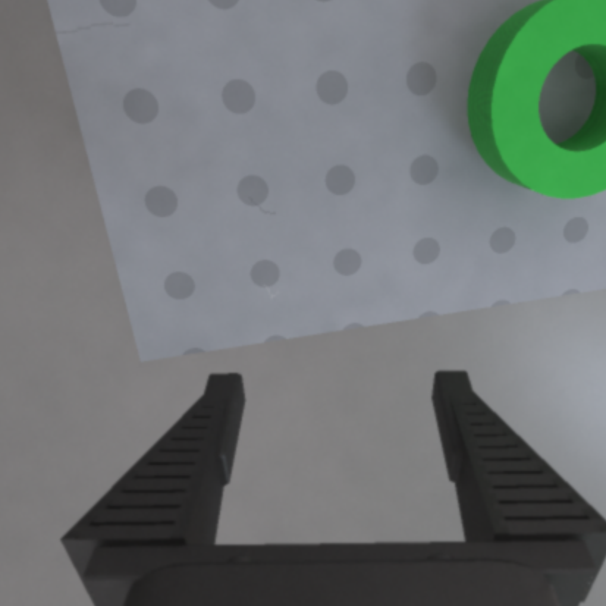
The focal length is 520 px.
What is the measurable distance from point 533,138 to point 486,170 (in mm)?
24

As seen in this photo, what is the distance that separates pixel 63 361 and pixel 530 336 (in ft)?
0.58

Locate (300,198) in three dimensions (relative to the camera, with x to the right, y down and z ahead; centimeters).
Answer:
(-0.1, -3.6, 17.8)

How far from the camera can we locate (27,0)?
0.489 feet

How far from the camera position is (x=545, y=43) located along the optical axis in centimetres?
14.8

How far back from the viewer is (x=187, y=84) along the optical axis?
0.527 ft

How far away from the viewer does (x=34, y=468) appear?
8.21 inches

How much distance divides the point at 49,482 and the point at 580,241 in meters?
0.22

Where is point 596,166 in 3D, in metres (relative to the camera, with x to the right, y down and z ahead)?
(0.097, -0.045, 0.164)

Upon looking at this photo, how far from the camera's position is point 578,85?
0.564ft

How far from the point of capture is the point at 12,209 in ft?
0.56

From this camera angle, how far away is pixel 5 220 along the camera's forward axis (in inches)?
6.77

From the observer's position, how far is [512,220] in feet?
0.62

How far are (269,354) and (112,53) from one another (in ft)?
0.37

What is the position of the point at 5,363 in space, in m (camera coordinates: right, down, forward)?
(-0.103, 0.020, 0.191)

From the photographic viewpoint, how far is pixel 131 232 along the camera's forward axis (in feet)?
0.58
